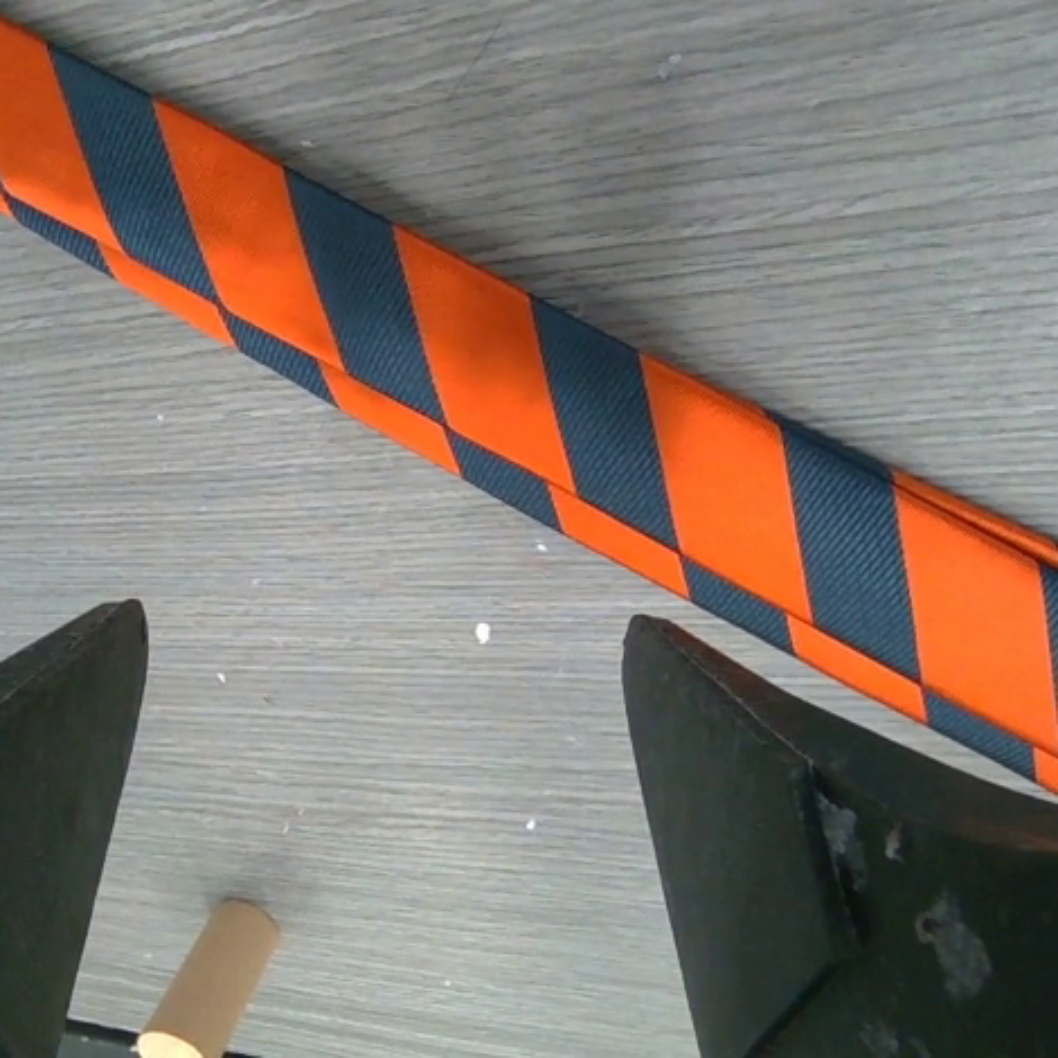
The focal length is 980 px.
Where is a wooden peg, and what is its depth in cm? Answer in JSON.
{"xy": [210, 996], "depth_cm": 29.1}
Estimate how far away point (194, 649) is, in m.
0.276
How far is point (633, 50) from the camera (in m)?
0.176
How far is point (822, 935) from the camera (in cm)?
8.0
